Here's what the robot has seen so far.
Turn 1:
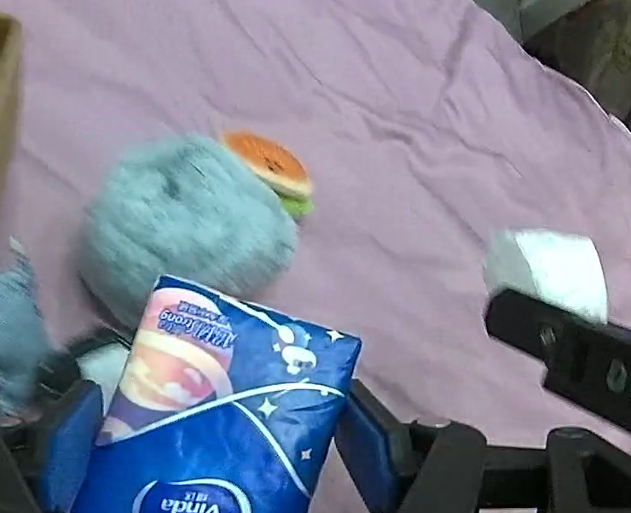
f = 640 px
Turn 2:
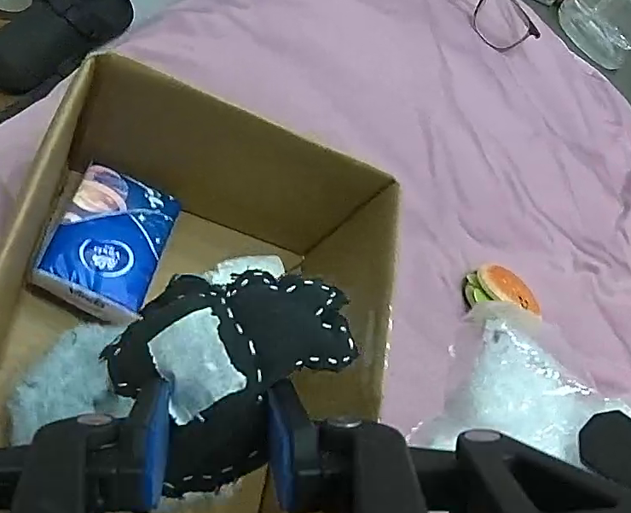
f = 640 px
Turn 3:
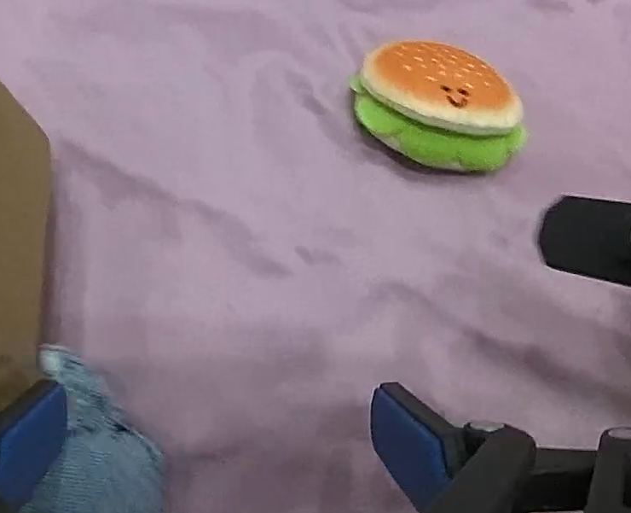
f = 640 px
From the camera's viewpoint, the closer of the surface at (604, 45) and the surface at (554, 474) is the surface at (554, 474).
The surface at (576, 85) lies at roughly 9.5 inches from the camera.
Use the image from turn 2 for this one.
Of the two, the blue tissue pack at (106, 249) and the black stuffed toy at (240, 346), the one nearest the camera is the black stuffed toy.
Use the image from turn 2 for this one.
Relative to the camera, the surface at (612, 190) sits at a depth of 22.7 inches.
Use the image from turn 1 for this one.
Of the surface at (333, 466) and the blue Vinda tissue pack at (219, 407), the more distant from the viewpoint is the surface at (333, 466).
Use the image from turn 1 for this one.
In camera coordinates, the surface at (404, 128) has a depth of 17.9 inches.
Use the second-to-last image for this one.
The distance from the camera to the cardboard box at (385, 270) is 11.0 inches.
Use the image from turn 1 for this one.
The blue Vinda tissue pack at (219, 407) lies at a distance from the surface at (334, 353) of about 1.1 inches.
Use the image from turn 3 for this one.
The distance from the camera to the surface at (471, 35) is 9.7 inches.
